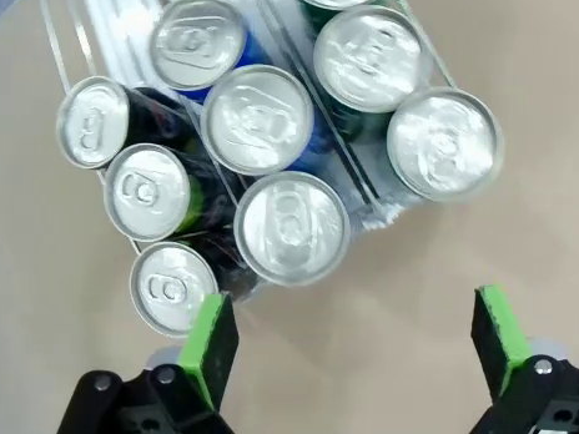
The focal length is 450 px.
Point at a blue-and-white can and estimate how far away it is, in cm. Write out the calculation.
Pixel: (262, 126)
Edge pixels: (266, 65), (266, 173)
Span in the image = 173 - 65 = 108 px
Real span ~ 5.1 cm
Distance from the camera = focal length * real span / span in the image = 450 * 5.1 / 108 = 21.2 cm
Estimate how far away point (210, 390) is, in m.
0.10
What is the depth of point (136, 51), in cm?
34.8
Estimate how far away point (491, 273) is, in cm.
33.6
